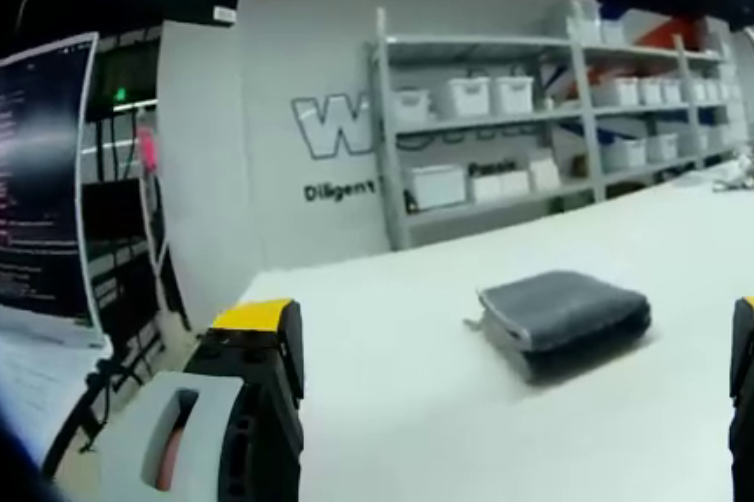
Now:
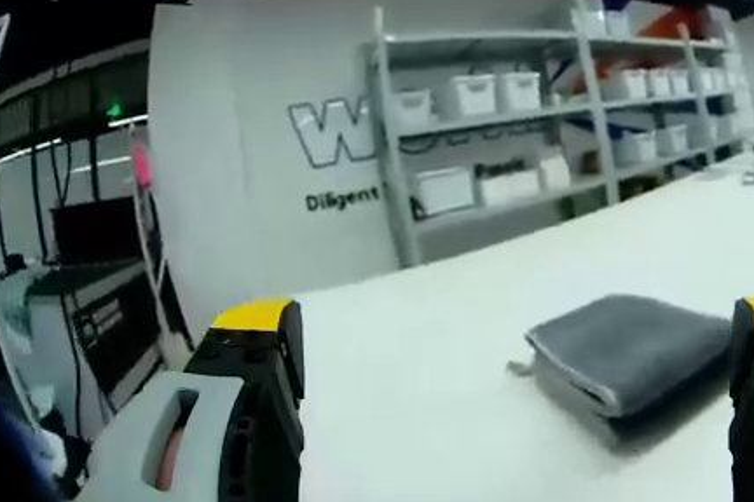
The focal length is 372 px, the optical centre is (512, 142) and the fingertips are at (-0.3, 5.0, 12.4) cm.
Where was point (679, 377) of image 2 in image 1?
[590, 328]
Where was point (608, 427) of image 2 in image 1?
[526, 363]
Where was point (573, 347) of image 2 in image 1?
[513, 304]
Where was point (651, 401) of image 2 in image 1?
[563, 342]
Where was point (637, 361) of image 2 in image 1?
[558, 313]
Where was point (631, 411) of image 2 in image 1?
[542, 347]
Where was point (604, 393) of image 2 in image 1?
[522, 331]
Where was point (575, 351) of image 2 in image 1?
[513, 306]
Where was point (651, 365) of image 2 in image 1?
[567, 315]
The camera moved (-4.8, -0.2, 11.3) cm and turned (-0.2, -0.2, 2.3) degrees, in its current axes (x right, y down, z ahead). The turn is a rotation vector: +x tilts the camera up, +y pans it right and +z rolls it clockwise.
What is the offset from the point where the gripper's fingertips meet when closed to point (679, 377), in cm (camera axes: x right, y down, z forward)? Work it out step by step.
In image 1: (590, 328)
Lens distortion: too large to triangulate
Estimated depth ~ 24.1 cm
Right of the camera ~ 13.9 cm
Down from the camera ~ 19.6 cm
From the fingertips = (right, down, depth) - fingertips = (13.9, 19.6, 24.1) - (-0.3, 5.0, 12.4) = (14.2, 14.6, 11.7) cm
Is that point where the fingertips would close? no
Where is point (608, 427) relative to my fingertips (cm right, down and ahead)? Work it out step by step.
In image 1: (526, 363)
Lens distortion: too large to triangulate
Estimated depth ~ 24.2 cm
Right of the camera ~ 8.2 cm
Down from the camera ~ 24.6 cm
From the fingertips = (right, down, depth) - fingertips = (8.2, 24.6, 24.2) - (-0.3, 5.0, 12.4) = (8.5, 19.6, 11.8) cm
Is that point where the fingertips would close? no
